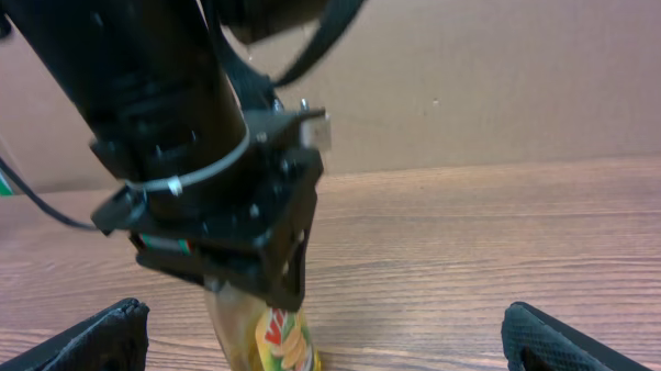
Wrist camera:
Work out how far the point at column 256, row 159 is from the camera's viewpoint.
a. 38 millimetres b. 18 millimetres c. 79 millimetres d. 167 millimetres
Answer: d. 167 millimetres
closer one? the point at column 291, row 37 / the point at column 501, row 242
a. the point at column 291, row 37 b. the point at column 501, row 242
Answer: b. the point at column 501, row 242
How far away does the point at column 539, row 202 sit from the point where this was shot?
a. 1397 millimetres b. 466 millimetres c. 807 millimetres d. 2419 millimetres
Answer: b. 466 millimetres
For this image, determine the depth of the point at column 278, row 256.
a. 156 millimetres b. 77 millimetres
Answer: a. 156 millimetres
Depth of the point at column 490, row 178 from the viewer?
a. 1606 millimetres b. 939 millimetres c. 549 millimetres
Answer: c. 549 millimetres
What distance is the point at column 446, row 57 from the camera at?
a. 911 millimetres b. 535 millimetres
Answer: b. 535 millimetres
